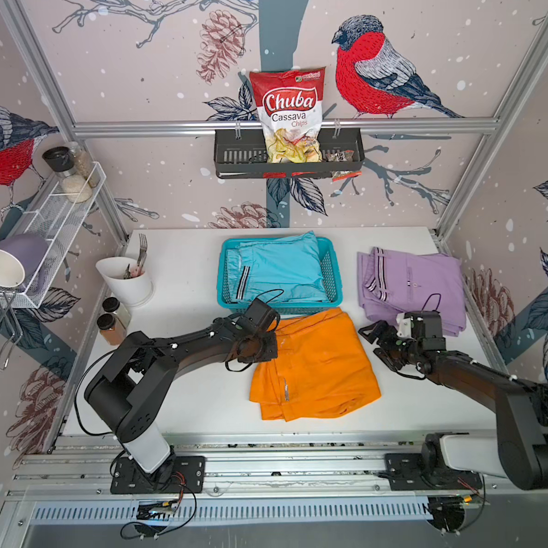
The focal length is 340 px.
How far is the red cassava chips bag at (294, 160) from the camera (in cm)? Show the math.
Actual span ≈ 14.2 cm
Endpoints: (268, 163), (321, 158)
Span in the image = √((321 - 268)² + (163 - 158)²) = 53 px
Distance = focal length · actual span / span in the image = 340 · 14.2 / 53 = 91.1 cm
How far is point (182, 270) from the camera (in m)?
1.144
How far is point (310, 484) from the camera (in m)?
0.737
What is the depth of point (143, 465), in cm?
60.9
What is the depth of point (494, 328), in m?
1.008
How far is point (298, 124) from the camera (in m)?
0.852
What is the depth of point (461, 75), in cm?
86.4
